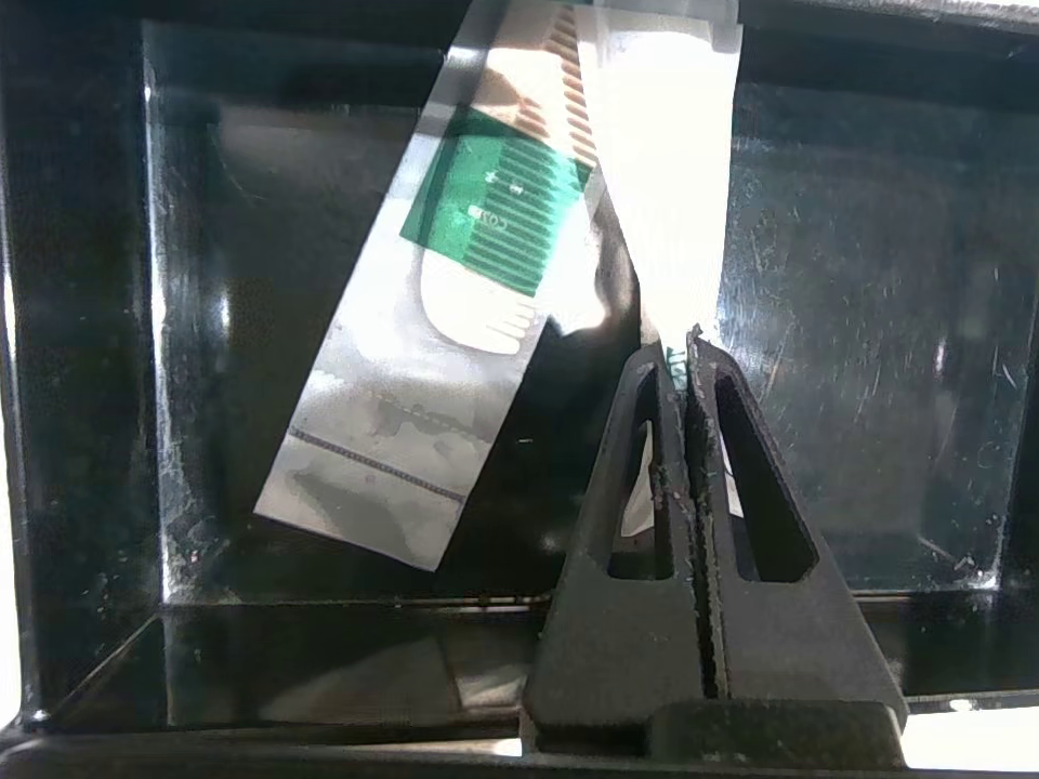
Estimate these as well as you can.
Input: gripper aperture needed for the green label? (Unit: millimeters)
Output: 28
